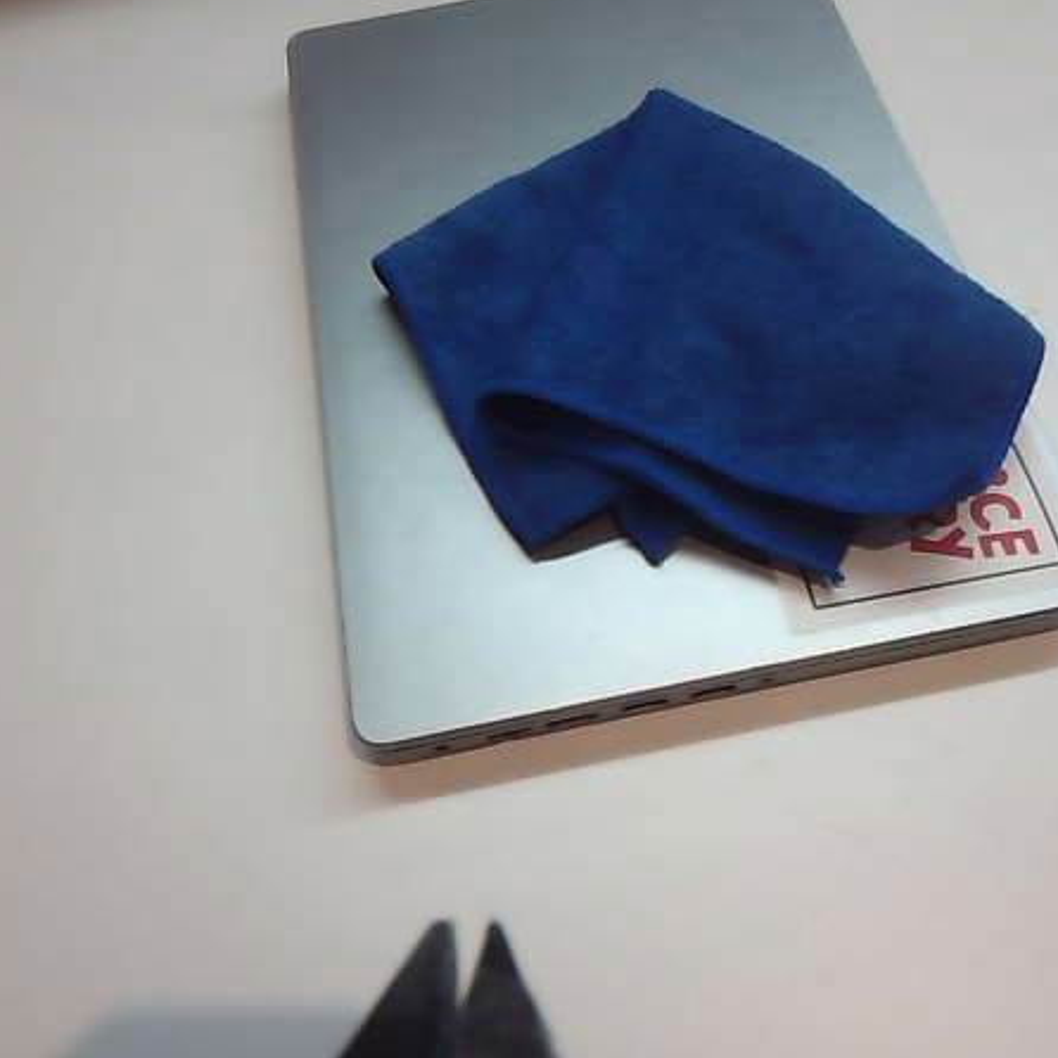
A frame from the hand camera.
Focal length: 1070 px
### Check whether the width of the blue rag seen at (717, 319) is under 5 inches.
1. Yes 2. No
2.

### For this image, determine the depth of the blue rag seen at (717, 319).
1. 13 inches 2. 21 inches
1.

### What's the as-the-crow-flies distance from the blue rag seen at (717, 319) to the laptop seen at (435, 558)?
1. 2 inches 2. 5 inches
2.

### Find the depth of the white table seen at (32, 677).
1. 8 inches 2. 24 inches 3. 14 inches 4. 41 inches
3.

